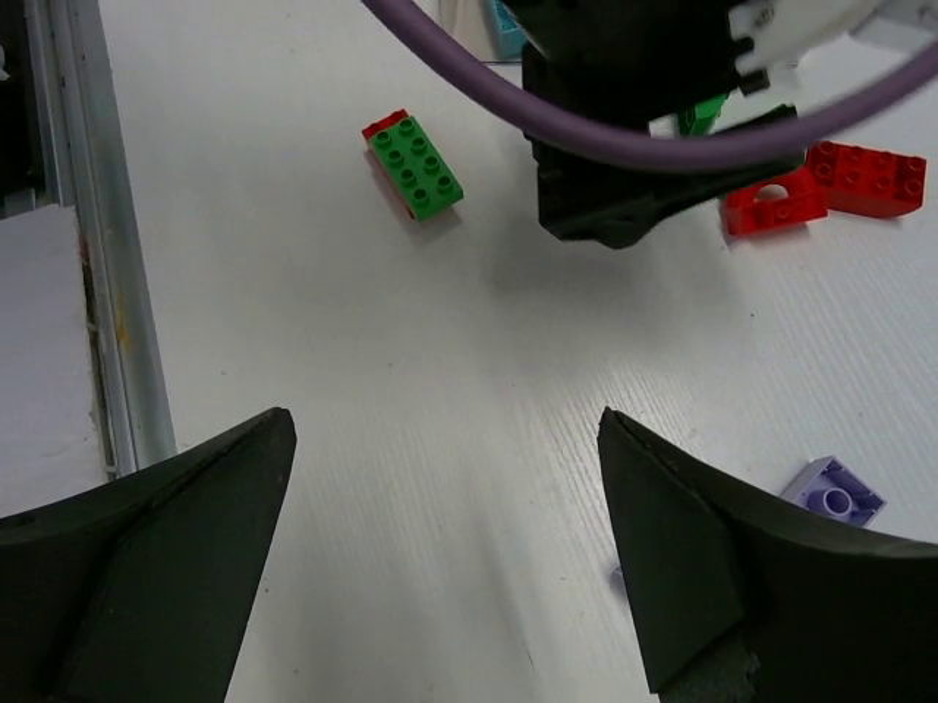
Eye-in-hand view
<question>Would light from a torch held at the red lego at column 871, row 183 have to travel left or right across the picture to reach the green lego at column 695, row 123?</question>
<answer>Left.</answer>
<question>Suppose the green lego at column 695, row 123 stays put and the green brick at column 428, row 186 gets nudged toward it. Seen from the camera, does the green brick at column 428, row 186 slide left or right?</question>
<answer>Right.</answer>
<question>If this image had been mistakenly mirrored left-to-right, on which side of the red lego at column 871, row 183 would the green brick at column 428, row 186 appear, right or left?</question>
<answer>Right.</answer>
